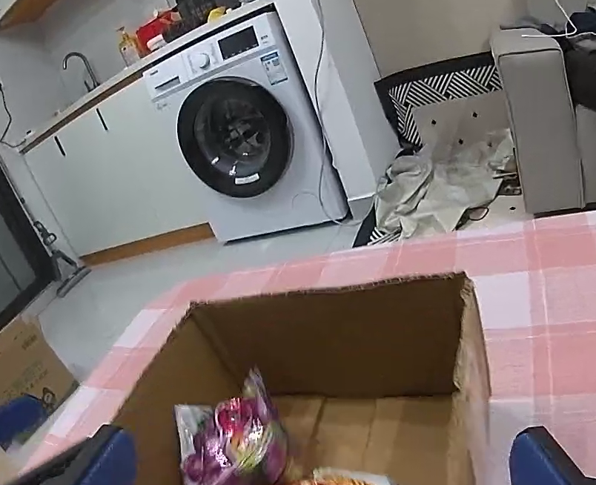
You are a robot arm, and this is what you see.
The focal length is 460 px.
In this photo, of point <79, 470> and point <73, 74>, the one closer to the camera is point <79, 470>.
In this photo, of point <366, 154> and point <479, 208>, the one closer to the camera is point <479, 208>.
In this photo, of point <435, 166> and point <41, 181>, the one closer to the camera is point <435, 166>.
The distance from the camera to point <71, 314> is 2.5 m.
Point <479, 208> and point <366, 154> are 0.6 m apart.
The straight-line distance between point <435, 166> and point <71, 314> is 2.2 m.
